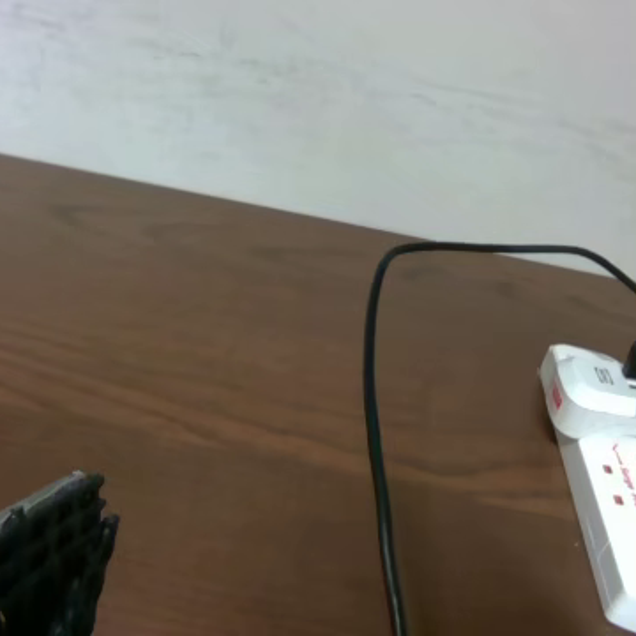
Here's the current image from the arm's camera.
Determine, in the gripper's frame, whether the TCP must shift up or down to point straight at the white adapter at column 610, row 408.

Move down.

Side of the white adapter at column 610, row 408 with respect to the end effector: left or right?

The answer is right.

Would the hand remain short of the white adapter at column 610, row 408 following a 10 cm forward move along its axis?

Yep

